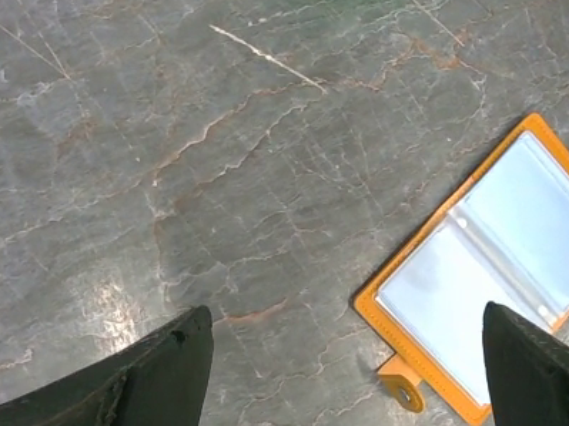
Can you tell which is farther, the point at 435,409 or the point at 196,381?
the point at 435,409

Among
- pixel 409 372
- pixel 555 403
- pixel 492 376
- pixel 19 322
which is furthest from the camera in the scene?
pixel 409 372

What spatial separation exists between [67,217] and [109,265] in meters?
0.03

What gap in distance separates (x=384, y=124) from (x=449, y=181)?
0.164ft

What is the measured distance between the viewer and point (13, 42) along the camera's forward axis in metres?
0.29

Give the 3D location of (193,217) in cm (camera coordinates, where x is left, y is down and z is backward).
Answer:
(4.6, 0.3, -29.3)

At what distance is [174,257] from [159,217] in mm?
21

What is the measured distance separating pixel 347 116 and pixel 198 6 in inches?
3.75

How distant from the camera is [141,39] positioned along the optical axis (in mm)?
297

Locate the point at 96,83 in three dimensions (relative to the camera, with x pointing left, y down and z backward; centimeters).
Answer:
(9.2, -6.4, -29.2)

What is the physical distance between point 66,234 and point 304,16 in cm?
16.7

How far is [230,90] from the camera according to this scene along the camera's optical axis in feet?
0.99

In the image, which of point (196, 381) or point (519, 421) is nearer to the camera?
point (519, 421)

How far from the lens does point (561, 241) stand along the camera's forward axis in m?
0.31

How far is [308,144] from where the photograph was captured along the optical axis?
30.5 centimetres

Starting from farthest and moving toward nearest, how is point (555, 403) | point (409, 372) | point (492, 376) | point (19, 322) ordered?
point (409, 372) > point (19, 322) > point (492, 376) > point (555, 403)

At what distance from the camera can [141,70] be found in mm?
296

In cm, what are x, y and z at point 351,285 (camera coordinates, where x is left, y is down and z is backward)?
(-3.7, 4.0, -30.1)

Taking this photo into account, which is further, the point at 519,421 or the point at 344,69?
the point at 344,69

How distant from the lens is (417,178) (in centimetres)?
31.2

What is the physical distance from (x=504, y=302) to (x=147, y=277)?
0.20 m

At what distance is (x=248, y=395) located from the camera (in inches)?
11.37

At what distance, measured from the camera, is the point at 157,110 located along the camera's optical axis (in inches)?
11.63
